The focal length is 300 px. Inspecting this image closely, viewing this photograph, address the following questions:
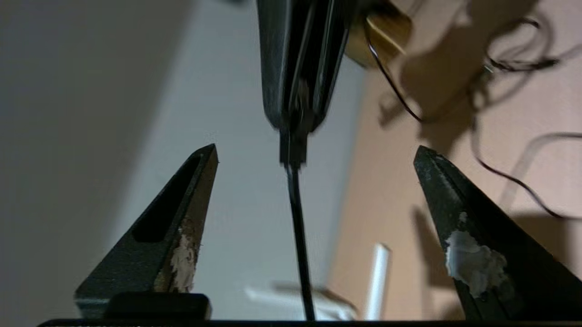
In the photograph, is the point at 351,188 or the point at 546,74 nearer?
the point at 546,74

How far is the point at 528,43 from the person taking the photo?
15.44 inches

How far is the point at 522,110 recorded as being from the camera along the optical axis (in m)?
0.374

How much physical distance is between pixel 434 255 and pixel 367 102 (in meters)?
0.354

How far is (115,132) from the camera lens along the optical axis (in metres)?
0.427

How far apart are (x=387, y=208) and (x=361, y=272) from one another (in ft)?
0.397

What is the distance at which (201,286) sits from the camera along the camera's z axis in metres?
0.467

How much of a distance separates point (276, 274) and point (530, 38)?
20.70 inches

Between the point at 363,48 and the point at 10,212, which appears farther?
the point at 363,48

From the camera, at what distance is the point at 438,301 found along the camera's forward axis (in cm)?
39.0

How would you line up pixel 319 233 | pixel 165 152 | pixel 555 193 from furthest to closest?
pixel 319 233 → pixel 165 152 → pixel 555 193

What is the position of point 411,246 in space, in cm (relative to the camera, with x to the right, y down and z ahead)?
(18.1, 12.0, 44.7)

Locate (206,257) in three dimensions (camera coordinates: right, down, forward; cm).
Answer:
(-13.9, 14.4, 47.5)

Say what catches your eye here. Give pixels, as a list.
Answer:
- ethernet cable [298, 218]

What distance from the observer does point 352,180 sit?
0.608 metres

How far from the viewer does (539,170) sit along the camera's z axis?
13.34 inches

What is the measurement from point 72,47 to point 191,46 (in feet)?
0.548

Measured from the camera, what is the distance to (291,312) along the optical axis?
542 millimetres
